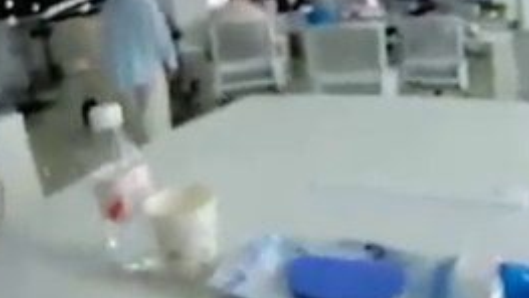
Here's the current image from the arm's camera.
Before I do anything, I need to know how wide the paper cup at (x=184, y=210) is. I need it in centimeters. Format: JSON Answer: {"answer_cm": 5.9}
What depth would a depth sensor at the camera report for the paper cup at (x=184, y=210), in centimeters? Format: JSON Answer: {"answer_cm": 41.6}
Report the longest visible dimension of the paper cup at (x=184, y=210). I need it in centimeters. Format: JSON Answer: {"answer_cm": 8.6}
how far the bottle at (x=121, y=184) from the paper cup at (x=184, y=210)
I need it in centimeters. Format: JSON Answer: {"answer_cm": 6.7}
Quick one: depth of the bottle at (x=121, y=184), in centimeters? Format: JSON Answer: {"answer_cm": 40.3}
